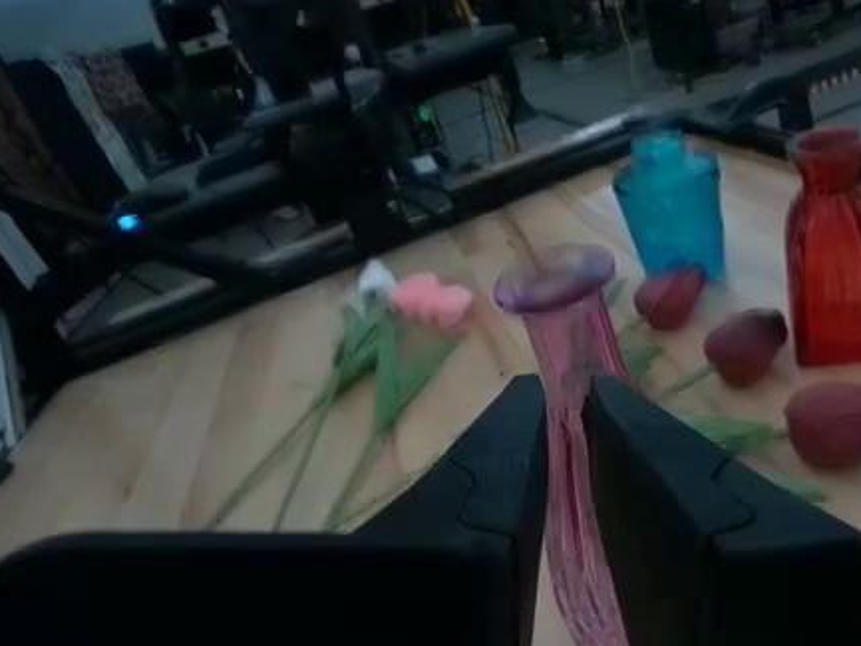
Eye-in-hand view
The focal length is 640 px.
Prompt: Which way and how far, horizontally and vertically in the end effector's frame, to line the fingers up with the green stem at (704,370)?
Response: 9.5 cm right, 10.7 cm down

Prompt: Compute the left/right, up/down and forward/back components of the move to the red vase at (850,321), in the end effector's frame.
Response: 15.4 cm right, 6.6 cm down, 18.8 cm forward

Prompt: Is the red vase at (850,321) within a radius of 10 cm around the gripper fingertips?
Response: no

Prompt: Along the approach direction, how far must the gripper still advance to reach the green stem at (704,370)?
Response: 21.5 cm

